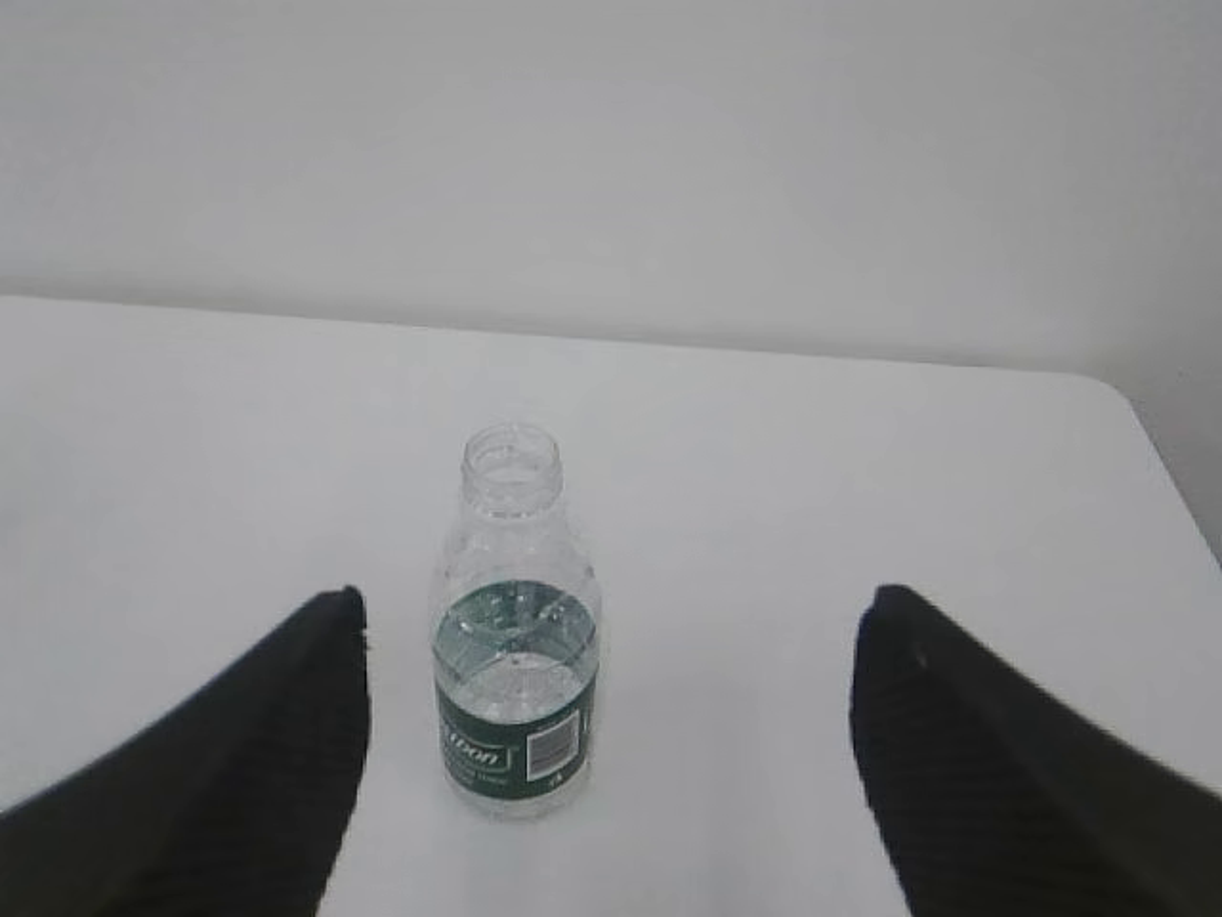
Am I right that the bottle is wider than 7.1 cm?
No.
